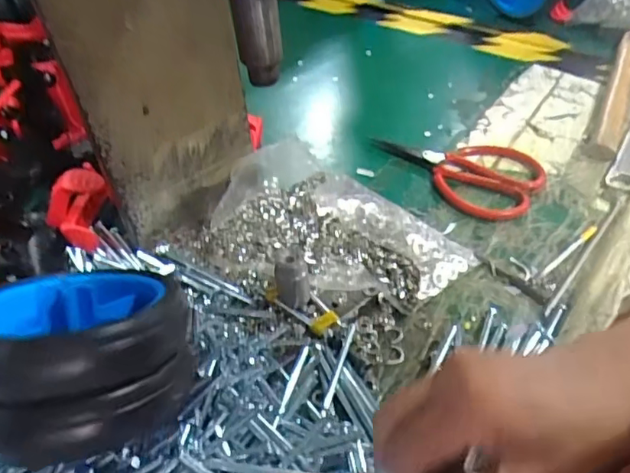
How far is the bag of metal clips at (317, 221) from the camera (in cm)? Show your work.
Edge pixels: (236, 166), (437, 294)
True span: about 21.8 cm
Apparent span = sqrt((437 - 236)^2 + (294 - 166)^2) = 238 px
Focal length: about 570 px
Depth = focal length * true span / apparent span = 570 * 21.8 / 238 = 52.2 cm
